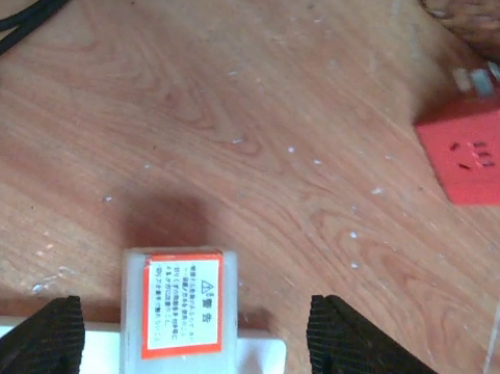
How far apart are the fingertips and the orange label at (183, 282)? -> 7.3 cm
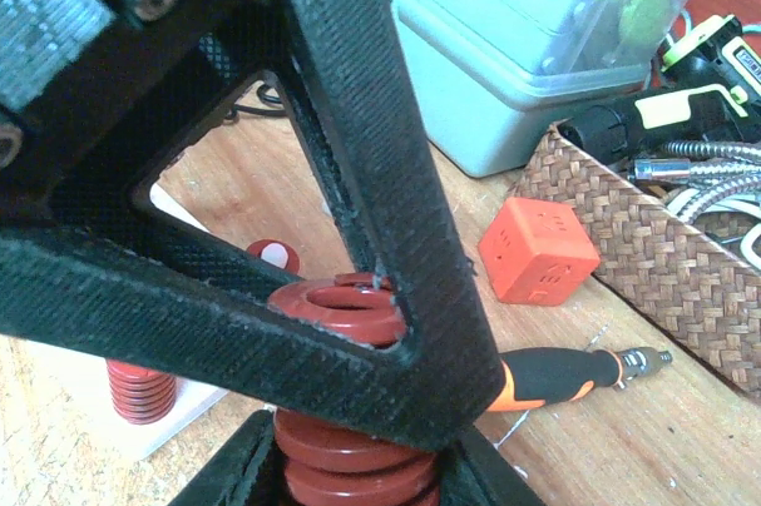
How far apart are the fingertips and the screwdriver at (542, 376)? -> 23.3 cm
